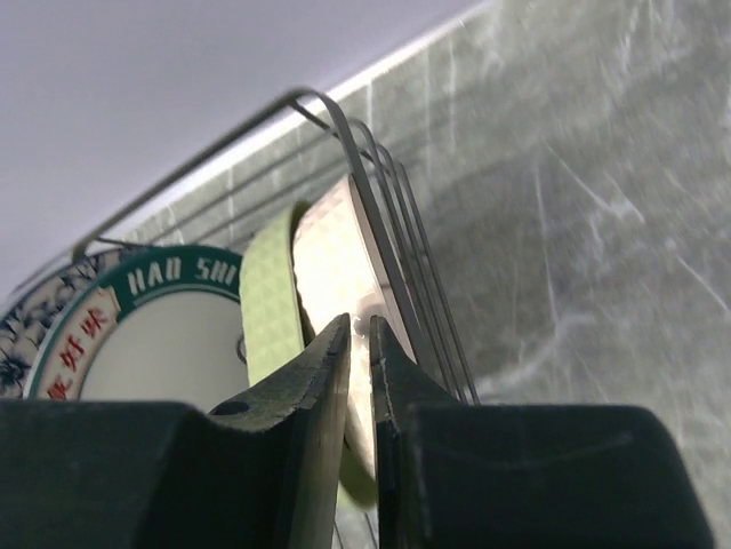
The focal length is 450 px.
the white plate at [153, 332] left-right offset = Left: 0.12 m.
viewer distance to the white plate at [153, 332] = 0.25 m.
